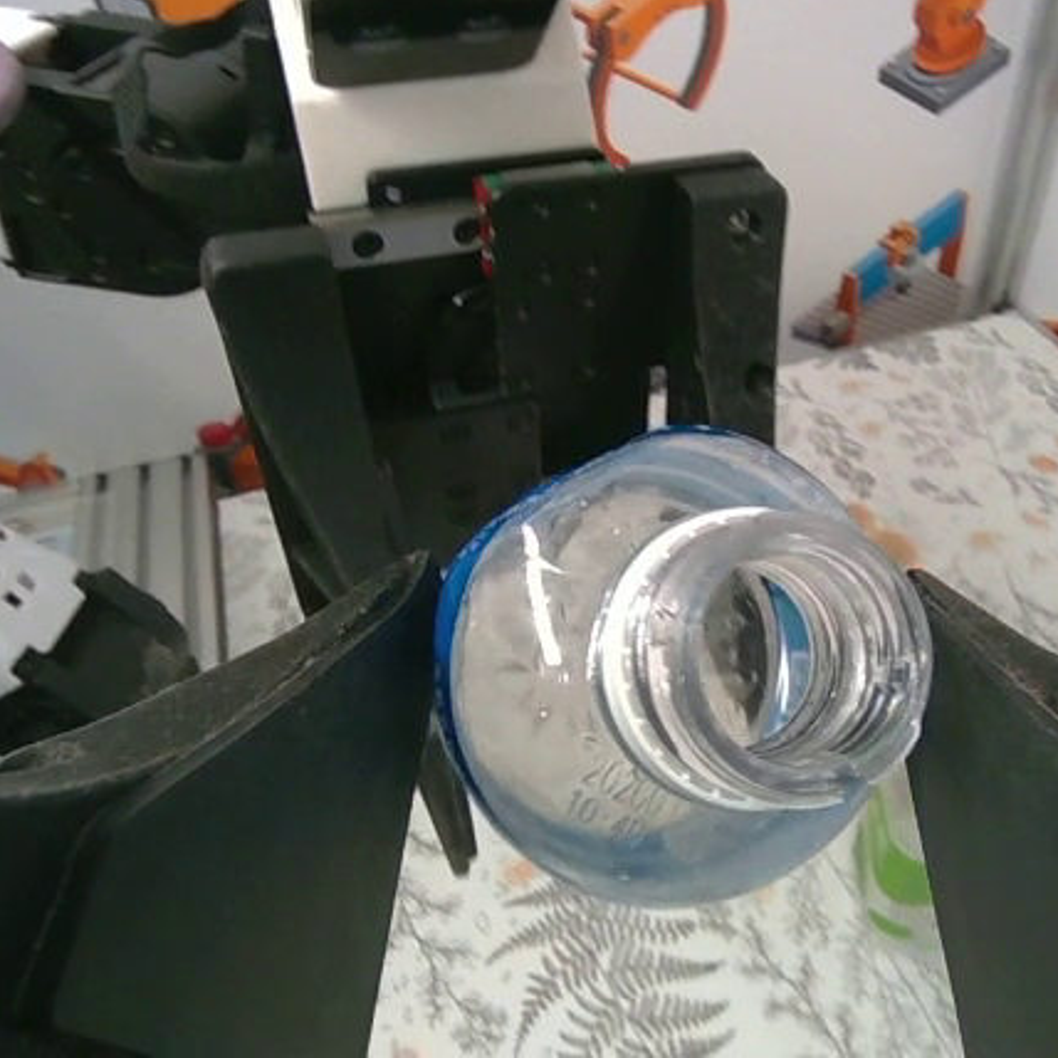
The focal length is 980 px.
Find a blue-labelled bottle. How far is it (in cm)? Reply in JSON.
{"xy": [688, 661], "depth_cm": 10.2}
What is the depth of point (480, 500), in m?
0.225
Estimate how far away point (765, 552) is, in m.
0.108
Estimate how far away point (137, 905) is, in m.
0.064
